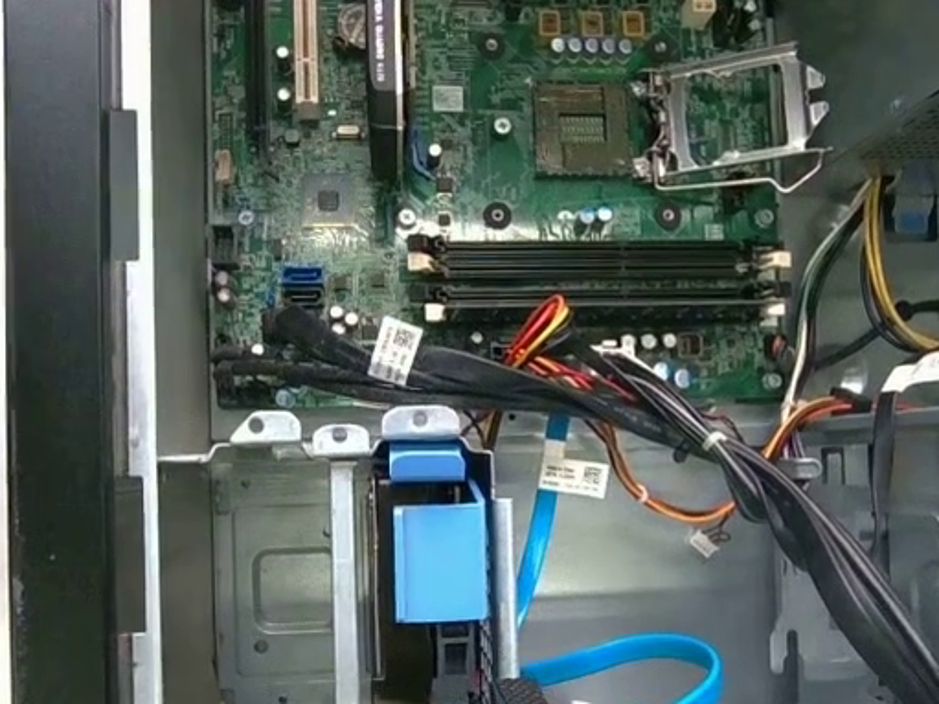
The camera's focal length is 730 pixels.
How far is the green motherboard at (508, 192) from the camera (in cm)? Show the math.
True span: about 24.0 cm
Endpoints: (210, 192), (772, 192)
Span in pixels = 772 - 210 = 562 px
Distance from the camera = focal length * true span / span in pixels = 730 * 24.0 / 562 = 31.2 cm
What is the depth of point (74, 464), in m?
0.141
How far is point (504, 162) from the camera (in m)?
0.310
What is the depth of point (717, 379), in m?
0.314
